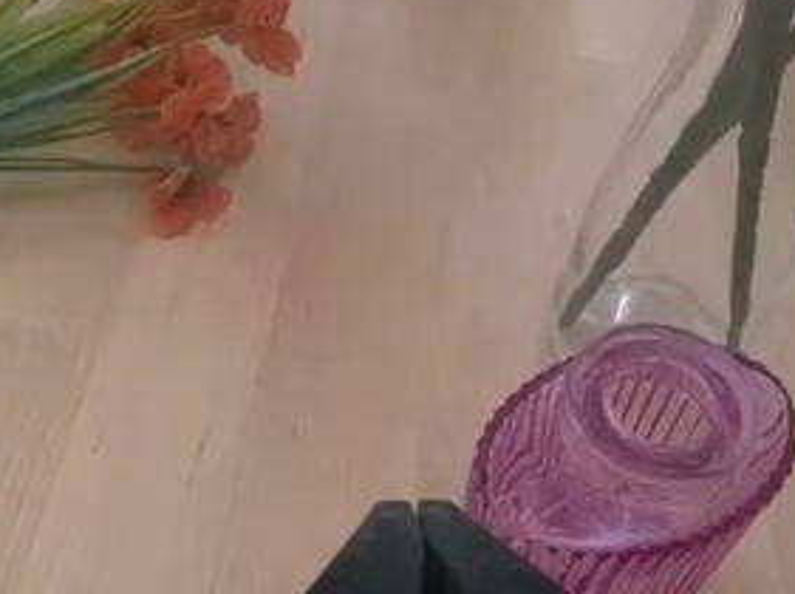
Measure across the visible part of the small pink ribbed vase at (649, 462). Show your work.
True size ~ 4.8 cm
Endpoints: (539, 373), (741, 537)
Apparent size = sqrt((741 - 539)**2 + (537 - 373)**2) = 260 px
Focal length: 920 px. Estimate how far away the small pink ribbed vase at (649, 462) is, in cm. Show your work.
Depth = focal length * true size / apparent size = 920 * 4.8 / 260 = 17.0 cm
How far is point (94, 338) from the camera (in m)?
0.27
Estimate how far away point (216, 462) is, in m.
0.24
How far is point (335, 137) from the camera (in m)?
0.33
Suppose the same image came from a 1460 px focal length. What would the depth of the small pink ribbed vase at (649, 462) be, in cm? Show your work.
Depth = focal length * true size / apparent size = 1460 * 4.8 / 260 = 27.0 cm
